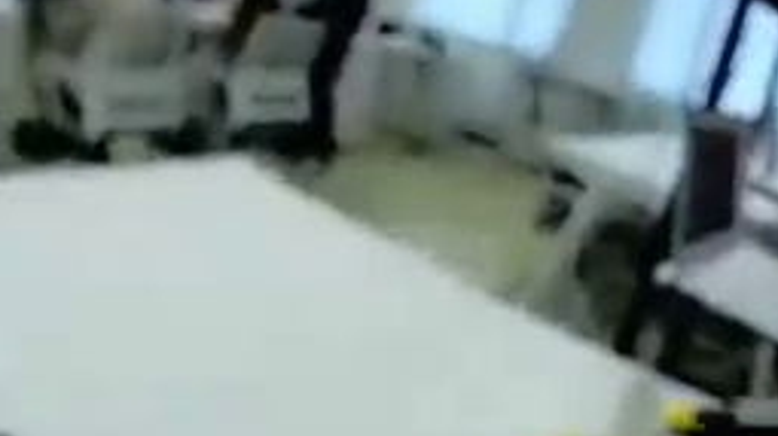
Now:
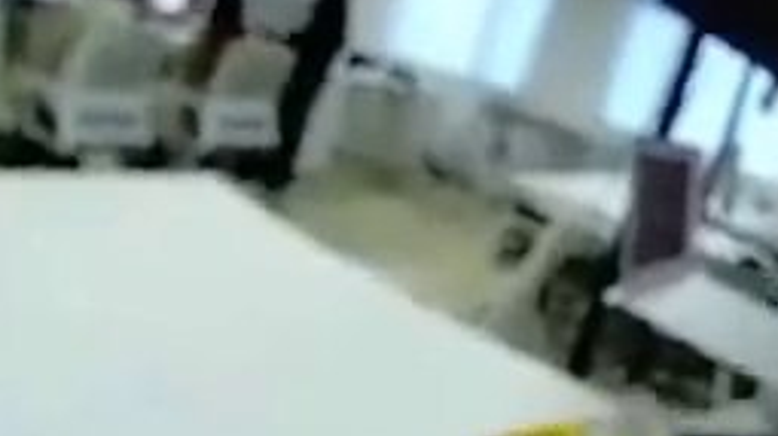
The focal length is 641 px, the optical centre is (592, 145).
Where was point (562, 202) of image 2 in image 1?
[602, 168]
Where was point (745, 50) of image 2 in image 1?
out of view
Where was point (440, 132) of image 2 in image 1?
[473, 97]
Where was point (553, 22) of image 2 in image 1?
out of view
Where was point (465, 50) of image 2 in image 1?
[495, 15]
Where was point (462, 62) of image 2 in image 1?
[492, 27]
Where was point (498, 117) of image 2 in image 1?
[531, 80]
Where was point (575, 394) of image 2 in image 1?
[622, 378]
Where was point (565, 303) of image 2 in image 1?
[609, 273]
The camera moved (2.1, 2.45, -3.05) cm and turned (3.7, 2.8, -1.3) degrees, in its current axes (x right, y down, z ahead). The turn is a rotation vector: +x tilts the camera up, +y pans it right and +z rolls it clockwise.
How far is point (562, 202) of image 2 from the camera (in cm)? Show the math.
Same point in image 1: (602, 168)
Lens distortion: small
Corrected for the turn = (602, 168) rotated by (-3.7, -2.8, 1.3) degrees = (570, 209)
Shift in x = 570 - 562 = 8 px, too small to triangulate
Depth by eye ≈ 215.2 cm
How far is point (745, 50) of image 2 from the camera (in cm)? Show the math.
Same point in image 1: out of view, so can't triangulate
Depth by eye ≈ 89.8 cm
